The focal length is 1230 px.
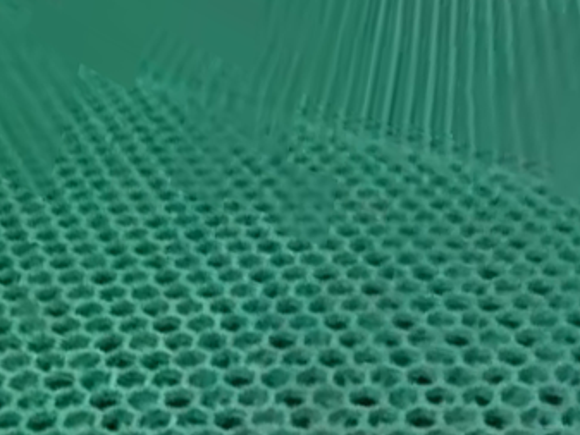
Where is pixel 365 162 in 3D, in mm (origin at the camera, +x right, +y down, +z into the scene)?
(33, -24, 527)

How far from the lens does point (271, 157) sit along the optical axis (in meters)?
0.540

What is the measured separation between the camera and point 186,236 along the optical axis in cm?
48.9

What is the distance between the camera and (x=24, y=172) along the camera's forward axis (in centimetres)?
53.7

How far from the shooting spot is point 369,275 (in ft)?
1.480

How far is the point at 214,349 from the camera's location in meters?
0.420

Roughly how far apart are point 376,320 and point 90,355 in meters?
0.098

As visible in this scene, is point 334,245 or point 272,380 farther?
point 334,245

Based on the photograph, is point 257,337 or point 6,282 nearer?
point 257,337

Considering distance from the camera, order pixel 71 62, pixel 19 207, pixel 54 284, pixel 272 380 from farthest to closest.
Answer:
1. pixel 71 62
2. pixel 19 207
3. pixel 54 284
4. pixel 272 380

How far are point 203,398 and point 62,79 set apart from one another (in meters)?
0.274

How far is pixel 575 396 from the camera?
38.0cm

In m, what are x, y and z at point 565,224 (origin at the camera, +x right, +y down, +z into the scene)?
(0.106, 0.003, 0.465)

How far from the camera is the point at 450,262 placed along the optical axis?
1.495ft

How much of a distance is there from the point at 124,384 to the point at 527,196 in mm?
178

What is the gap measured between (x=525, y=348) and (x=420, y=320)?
0.126 feet

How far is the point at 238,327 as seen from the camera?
1.412 feet

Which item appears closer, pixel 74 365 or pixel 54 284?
pixel 74 365

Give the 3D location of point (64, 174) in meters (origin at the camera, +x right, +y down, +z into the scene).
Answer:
(-0.095, -0.018, 0.534)

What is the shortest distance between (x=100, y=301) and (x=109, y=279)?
0.55 inches

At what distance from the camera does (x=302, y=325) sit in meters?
0.425

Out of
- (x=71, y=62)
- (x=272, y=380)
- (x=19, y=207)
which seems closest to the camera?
(x=272, y=380)
